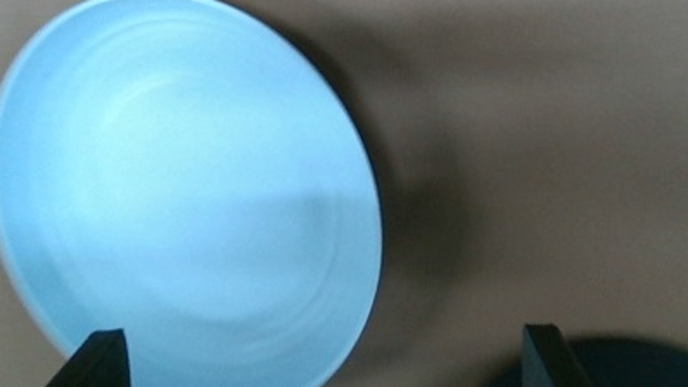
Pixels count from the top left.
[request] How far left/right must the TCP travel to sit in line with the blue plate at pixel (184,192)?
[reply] 3.0 inches to the left to line up with the blue plate.
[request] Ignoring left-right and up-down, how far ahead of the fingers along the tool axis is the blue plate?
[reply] 6.0 inches along the approach axis.
